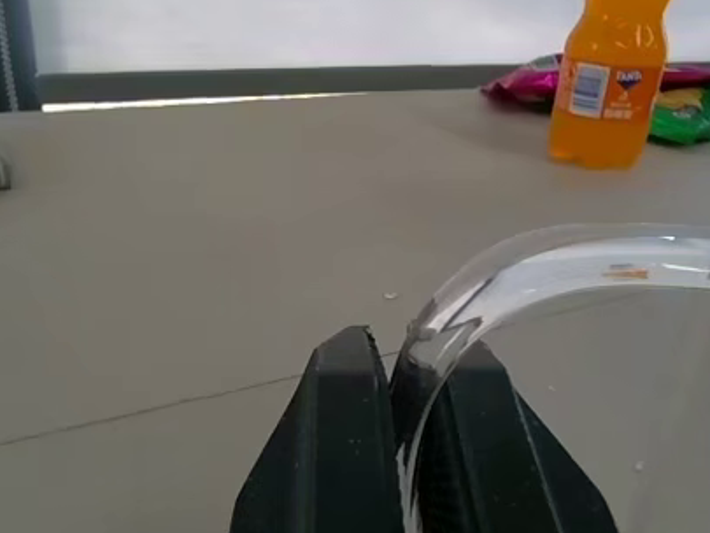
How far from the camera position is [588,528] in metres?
0.062

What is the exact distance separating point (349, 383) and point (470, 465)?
0.015 meters

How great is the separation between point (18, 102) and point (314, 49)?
31.0 cm

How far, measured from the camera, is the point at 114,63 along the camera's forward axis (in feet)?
2.206

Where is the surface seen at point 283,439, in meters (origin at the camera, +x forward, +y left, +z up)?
(0.070, 0.007, -0.018)

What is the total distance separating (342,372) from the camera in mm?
75

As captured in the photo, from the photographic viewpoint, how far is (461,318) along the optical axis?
0.079m

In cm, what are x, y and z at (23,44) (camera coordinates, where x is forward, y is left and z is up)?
(61.9, 30.2, 20.3)

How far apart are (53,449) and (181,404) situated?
0.121 ft

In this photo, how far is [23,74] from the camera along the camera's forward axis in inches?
24.70

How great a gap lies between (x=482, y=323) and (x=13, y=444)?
0.478 ft

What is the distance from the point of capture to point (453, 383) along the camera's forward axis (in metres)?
0.076

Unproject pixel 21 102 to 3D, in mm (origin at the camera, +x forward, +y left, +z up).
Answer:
(637, 313, 154)

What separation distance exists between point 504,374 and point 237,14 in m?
0.701

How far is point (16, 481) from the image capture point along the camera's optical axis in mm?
162

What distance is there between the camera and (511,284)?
0.083 m

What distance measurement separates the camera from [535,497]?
6.4 centimetres
